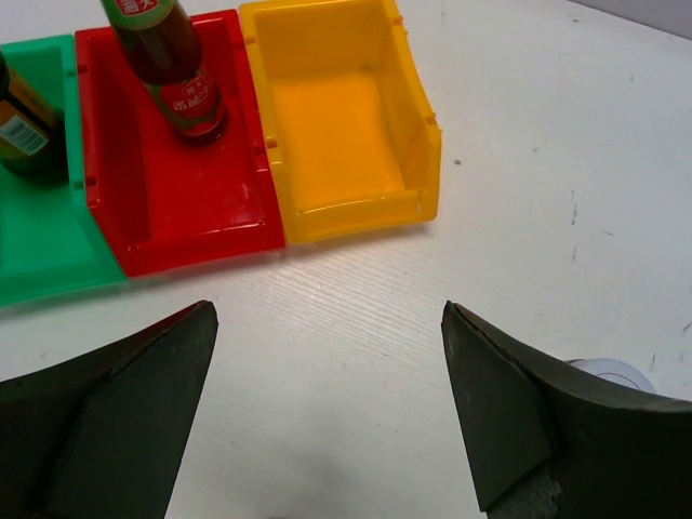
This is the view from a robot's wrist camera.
<question>What is the depth value of the point at [142, 356]? Roughly is fine.</question>
<answer>10 centimetres or so.</answer>
<question>Estimate the true distance between the point at [233, 373] and the point at [301, 430]. Roughly is fine.</question>
<answer>Best guess: 7 centimetres.</answer>
<question>What's the distance from my viewpoint to the point at [301, 430]? Roughly is fine.</question>
<answer>32 centimetres.</answer>
<question>please estimate depth for the point at [233, 373]
Roughly is fine.</question>
<answer>Roughly 33 centimetres from the viewpoint.</answer>
<question>please estimate depth for the point at [116, 159]
Roughly is fine.</question>
<answer>31 centimetres or so.</answer>
<question>Find the depth of the point at [309, 366]. Roughly is fine.</question>
<answer>Roughly 33 centimetres.</answer>
<question>How far is the point at [500, 23] from where the picture was taken? Roughly is fine.</question>
<answer>It's roughly 42 centimetres from the lens.</answer>
<question>Depth of the point at [603, 175] from the viewer? Roughly is fine.</question>
<answer>It's 38 centimetres away.</answer>
